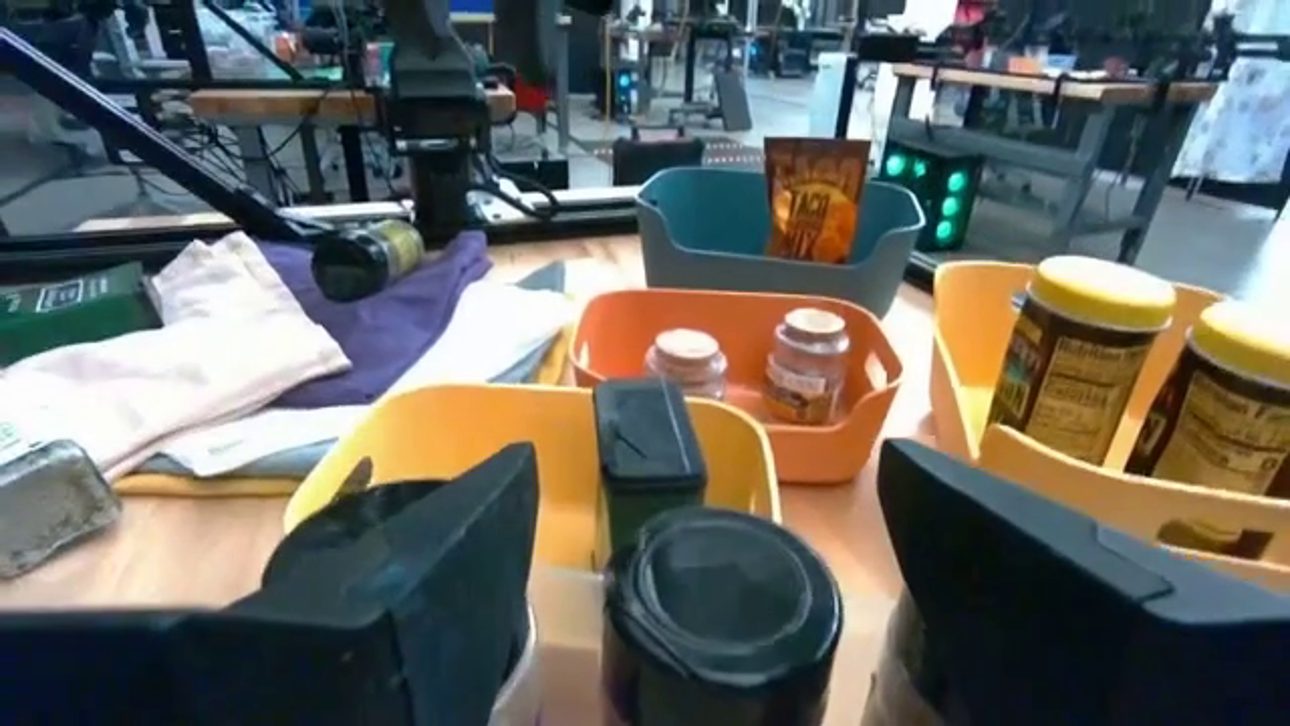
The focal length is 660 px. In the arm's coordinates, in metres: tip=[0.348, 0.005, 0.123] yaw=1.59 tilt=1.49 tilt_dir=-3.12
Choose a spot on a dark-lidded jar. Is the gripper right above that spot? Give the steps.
Dark-lidded jar: at (720, 587)
Where the gripper would land: (704, 513)
Gap right in the picture ≈ 0.001 m
Gap up in the picture ≈ -0.016 m
Picture right, in the arm's axes = (cos(yaw), sin(yaw)) = (cos(1.59), sin(1.59)) = (-0.019, 1.000)
Picture up, in the arm's axes = (-sin(yaw), cos(yaw)) = (-1.000, -0.019)
Move = gap right × picture right + gap up × picture up = 0.001 × (-0.019, 1.000) + (-0.016) × (-1.000, -0.019) = (0.016, 0.001) m
New position = tip + move = (0.348, 0.005) + (0.016, 0.001) = (0.364, 0.006) m
Distance to move = √(0.016² + 0.001²) = 0.016 m
Lined up (within 0.02 m)? 0.016 < 0.02, so yes
